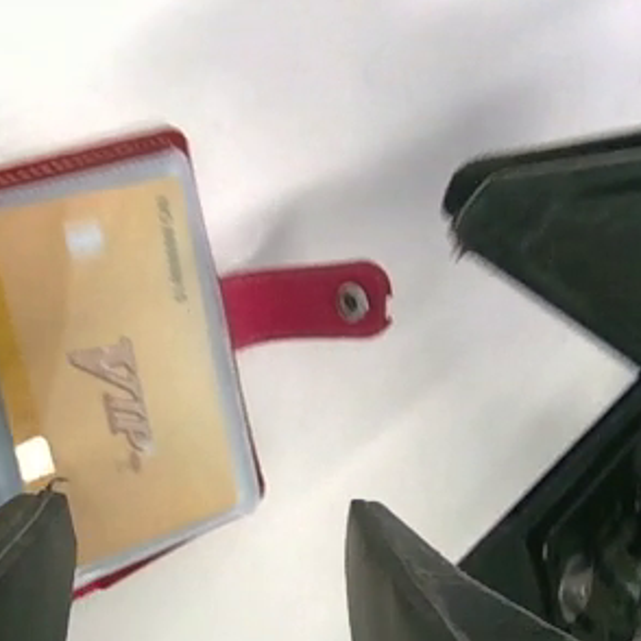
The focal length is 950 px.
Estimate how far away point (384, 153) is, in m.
0.304
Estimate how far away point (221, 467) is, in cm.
24.9
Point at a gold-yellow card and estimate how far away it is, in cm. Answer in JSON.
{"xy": [103, 339], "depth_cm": 22.3}
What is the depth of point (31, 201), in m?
0.212
